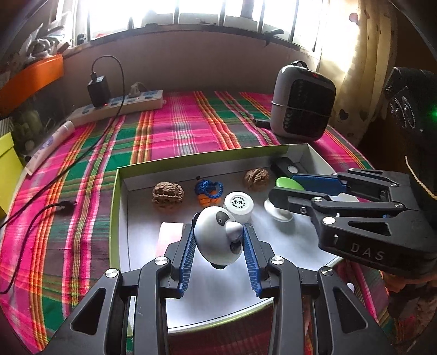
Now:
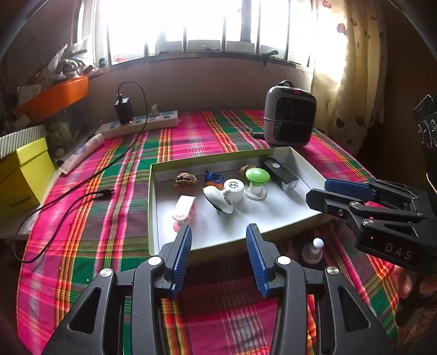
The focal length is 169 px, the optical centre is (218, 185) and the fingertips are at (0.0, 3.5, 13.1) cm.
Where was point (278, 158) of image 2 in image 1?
[292, 158]
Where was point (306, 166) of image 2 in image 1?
[326, 168]
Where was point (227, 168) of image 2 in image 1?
[225, 170]
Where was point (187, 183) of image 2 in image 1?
[169, 200]
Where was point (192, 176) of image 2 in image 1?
[177, 187]
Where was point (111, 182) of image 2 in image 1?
[73, 189]
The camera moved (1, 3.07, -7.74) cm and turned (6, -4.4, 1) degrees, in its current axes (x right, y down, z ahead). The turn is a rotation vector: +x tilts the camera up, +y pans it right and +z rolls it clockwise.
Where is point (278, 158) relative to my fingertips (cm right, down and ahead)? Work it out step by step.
In image 1: (292, 158)
Lens distortion: small
Without the rotation = (292, 158) rotated by (-6, 4.4, -1) degrees = (307, 174)
Shift in x = 307 - 278 = 29 px
Pixels from centre = 307 - 218 = 89 px
Depth = (focal length * move right - pixels from centre * move ahead) / shift = (169 * 1 - 89 * (-7.74)) / 29 = (169 - (-688.86)) / 29 = 857.86 / 29 = 29.6 cm
Right of the camera: about 11.1 cm
Down from the camera: about -5.0 cm
From the fingertips = (right, down, depth) - fingertips = (11.1, -5.0, 29.6) - (0.0, 3.5, 13.1) = (11.1, -8.5, 16.5) cm
Between the fingers? no
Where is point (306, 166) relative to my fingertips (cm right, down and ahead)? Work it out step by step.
In image 1: (326, 168)
Lens distortion: too large to triangulate
Depth by eye: about 24.8 cm
Right of the camera: about 14.4 cm
Down from the camera: about -3.2 cm
From the fingertips = (right, down, depth) - fingertips = (14.4, -3.2, 24.8) - (0.0, 3.5, 13.1) = (14.4, -6.7, 11.7) cm
Between the fingers? no
